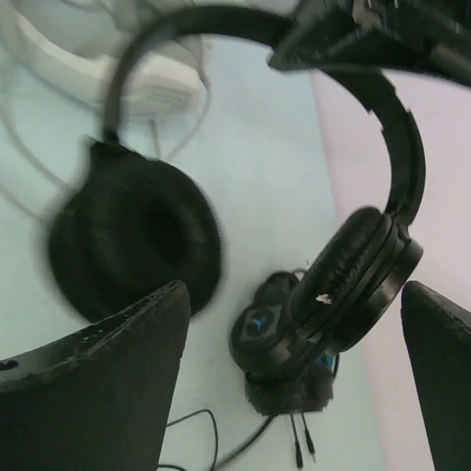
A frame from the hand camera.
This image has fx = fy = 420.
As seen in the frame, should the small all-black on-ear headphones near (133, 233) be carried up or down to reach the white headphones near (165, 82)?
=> up
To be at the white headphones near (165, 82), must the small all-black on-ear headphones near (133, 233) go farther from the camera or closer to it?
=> farther
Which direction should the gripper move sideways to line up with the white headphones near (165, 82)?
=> left
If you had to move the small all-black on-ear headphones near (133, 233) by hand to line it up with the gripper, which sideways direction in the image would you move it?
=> right
